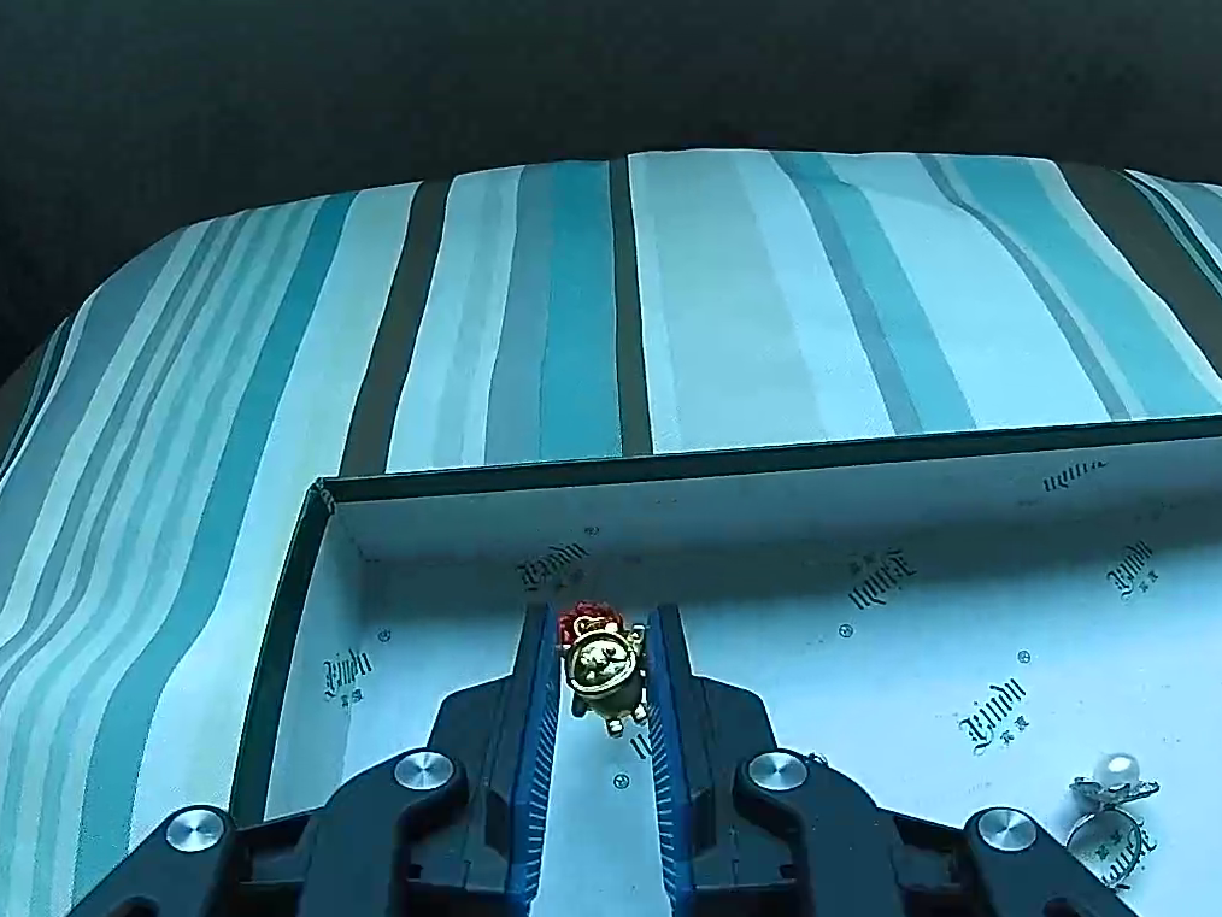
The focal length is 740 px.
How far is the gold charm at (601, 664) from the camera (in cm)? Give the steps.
True size: about 2.1 cm
Edge pixels: (600, 604), (603, 721)
Size in pixels = sqrt((603 - 600)^2 + (721 - 604)^2) = 117 px
Distance from the camera = focal length * true size / size in pixels = 740 * 2.1 / 117 = 13.3 cm
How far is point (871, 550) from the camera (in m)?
0.167
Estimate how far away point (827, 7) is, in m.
0.459
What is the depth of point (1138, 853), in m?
0.113
